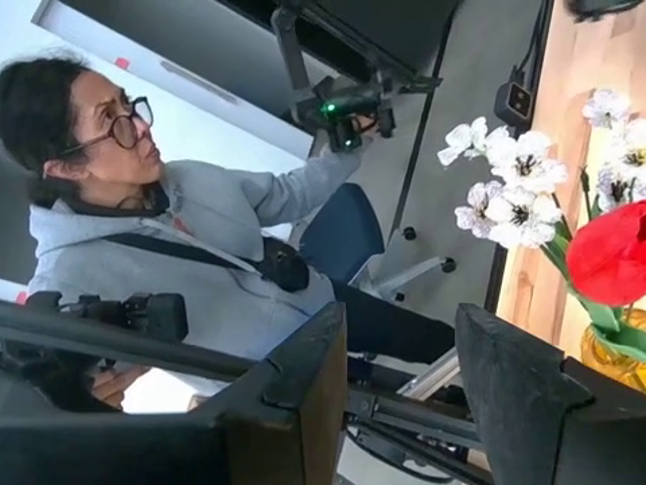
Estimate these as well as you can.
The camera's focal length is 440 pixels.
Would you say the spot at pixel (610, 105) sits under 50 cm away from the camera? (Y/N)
Y
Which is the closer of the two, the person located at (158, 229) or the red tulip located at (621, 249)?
red tulip
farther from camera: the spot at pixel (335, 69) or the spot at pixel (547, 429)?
spot at pixel (335, 69)
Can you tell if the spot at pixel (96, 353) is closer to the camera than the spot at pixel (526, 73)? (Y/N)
Y
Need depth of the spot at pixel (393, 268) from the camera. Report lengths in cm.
217.1
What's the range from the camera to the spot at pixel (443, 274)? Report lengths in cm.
183.6
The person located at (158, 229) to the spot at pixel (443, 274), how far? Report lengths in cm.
143.9
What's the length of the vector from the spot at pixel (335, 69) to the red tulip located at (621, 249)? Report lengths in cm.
333.2
